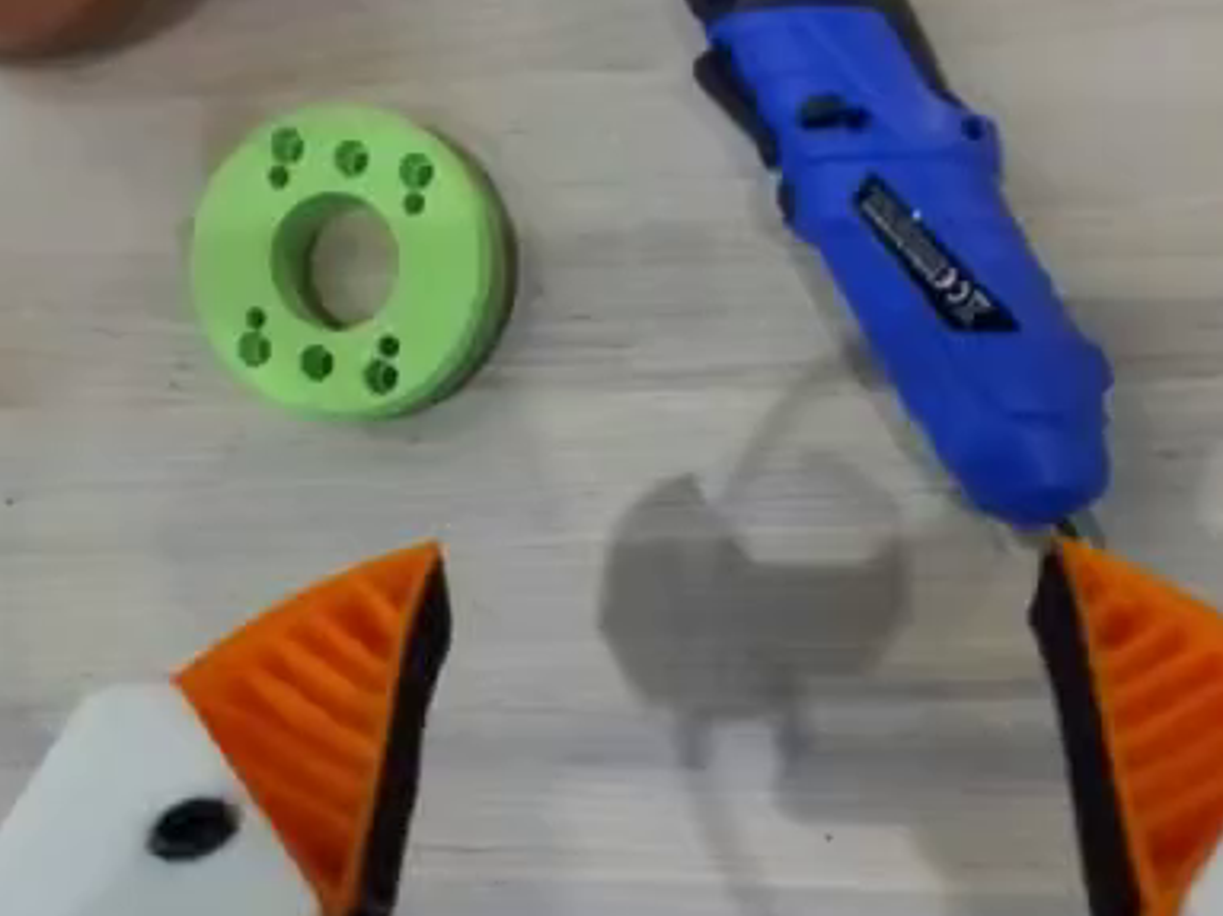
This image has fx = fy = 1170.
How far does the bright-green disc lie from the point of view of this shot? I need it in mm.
Roughly 327 millimetres.
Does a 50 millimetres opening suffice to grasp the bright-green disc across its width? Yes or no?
No.
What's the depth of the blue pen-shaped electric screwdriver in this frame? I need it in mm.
Roughly 266 millimetres.
